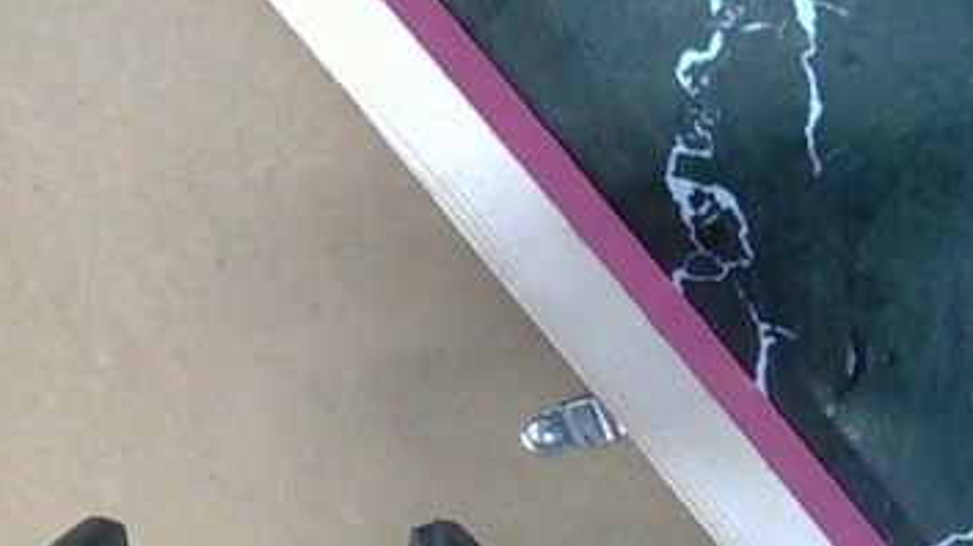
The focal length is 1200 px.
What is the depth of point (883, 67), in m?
0.166
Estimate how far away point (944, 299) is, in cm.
17.3
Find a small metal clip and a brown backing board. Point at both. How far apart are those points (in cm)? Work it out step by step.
Small metal clip: at (574, 426), depth ≈ 19.3 cm
Brown backing board: at (15, 268), depth ≈ 23.5 cm
Gap across the image ≈ 10.6 cm
Depth gap = 23.5 - 19.3 = 4.2 cm
Total distance = √(gap across the image² + depth gap²) = √(10.6² + 4.2²) = 11.4 cm
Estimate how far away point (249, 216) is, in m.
0.207
